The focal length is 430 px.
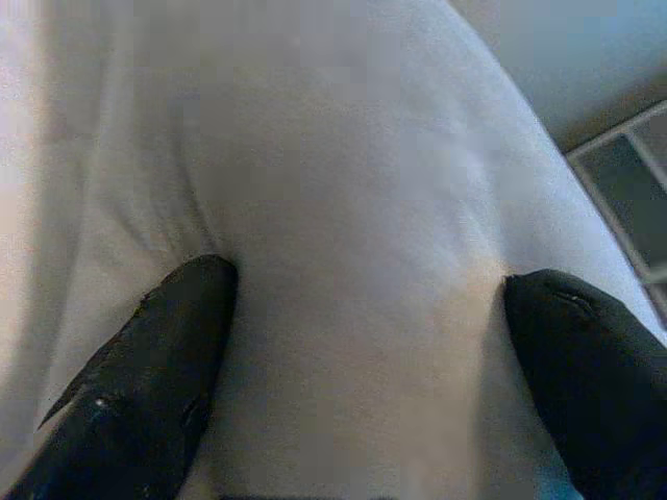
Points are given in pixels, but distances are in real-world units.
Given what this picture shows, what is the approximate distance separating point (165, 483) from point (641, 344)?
0.257 ft

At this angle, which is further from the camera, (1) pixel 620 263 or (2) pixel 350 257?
(1) pixel 620 263

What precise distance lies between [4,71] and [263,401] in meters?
0.153

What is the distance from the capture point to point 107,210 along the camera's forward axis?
0.106 metres

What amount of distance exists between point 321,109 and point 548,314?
2.79 inches

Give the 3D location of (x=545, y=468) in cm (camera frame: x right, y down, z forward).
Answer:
(3.9, 4.1, 7.9)

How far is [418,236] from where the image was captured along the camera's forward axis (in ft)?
0.324

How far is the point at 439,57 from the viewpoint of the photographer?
119 mm

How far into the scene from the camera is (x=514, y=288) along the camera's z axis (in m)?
0.096

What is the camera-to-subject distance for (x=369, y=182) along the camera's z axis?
10.1 centimetres

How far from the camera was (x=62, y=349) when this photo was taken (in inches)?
3.68

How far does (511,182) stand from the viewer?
108mm

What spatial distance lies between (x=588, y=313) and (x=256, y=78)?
97 mm

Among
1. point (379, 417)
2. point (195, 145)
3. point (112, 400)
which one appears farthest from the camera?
point (195, 145)

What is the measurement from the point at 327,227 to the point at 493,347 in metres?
0.049

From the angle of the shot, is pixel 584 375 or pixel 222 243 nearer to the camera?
pixel 584 375

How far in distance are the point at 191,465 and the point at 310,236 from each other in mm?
50

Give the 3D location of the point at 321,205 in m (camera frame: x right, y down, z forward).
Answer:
(-0.004, -0.010, 0.098)

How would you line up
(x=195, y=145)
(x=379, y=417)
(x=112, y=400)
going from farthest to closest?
(x=195, y=145) → (x=379, y=417) → (x=112, y=400)

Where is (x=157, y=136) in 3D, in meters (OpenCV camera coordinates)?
(-0.049, -0.031, 0.116)

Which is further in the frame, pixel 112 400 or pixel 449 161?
pixel 449 161

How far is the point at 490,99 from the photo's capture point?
0.119 m

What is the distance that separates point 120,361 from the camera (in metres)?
0.062
